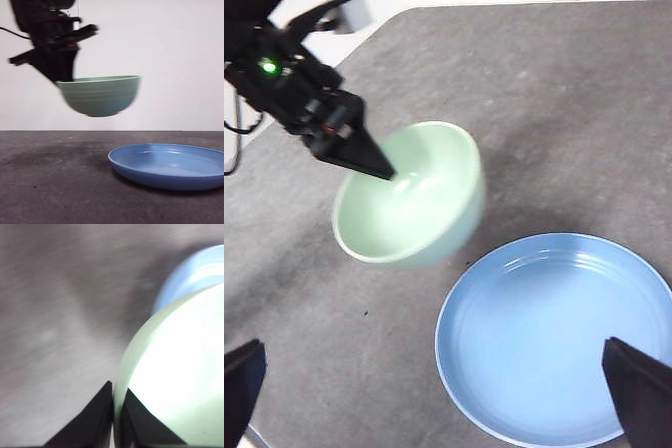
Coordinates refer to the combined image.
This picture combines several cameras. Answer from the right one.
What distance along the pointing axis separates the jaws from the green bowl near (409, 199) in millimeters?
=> 337
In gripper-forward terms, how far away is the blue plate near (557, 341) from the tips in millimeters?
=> 233
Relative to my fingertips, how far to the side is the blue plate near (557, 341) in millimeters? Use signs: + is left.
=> -106
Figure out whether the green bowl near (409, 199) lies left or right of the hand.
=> left
